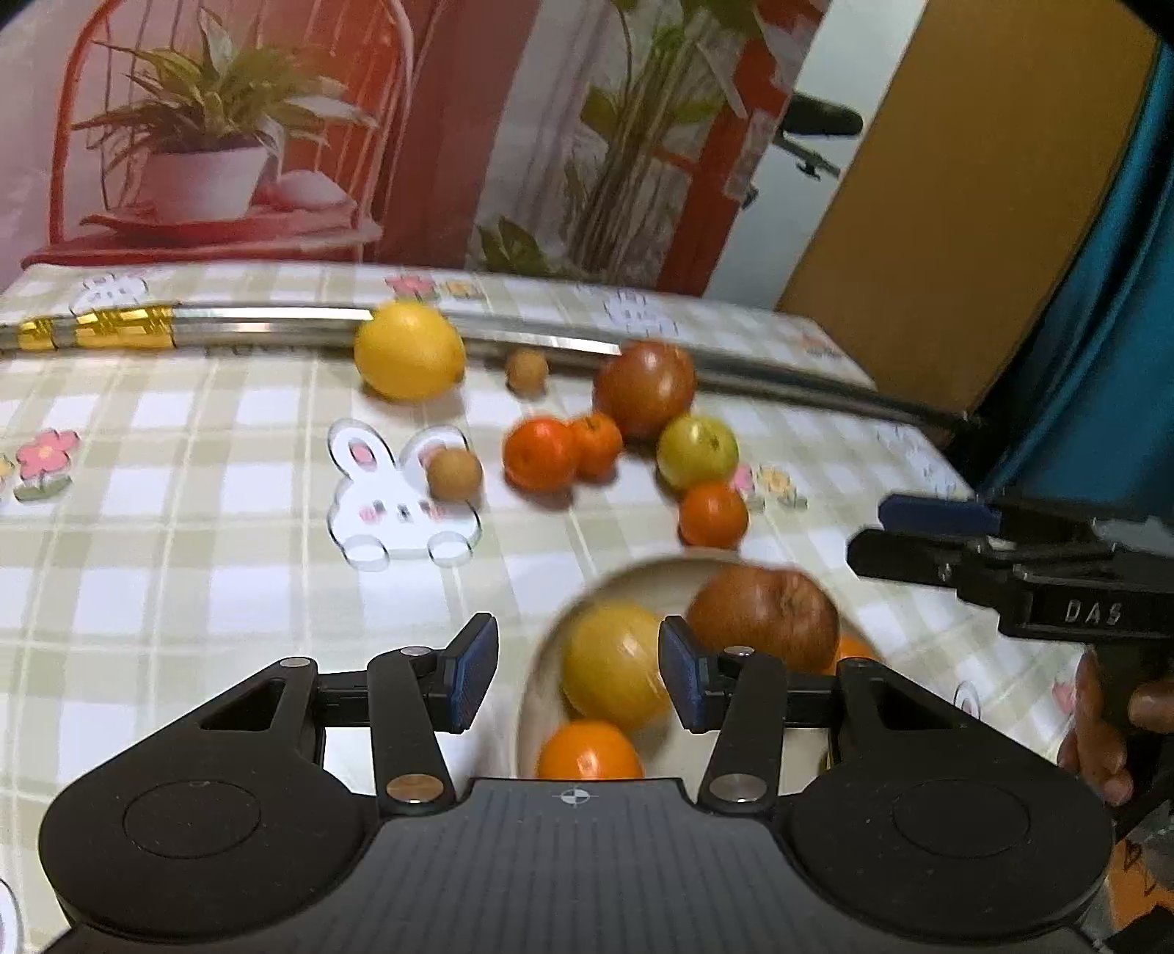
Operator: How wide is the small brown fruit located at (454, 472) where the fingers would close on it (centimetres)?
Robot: 2.6 cm
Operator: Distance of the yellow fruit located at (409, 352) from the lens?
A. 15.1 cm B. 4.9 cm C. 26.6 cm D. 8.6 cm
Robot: C
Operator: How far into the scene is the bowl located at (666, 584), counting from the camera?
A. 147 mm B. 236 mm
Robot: B
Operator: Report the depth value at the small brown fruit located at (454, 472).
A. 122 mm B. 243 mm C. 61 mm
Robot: B
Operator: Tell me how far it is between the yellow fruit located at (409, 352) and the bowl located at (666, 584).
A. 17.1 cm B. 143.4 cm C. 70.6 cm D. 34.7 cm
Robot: A
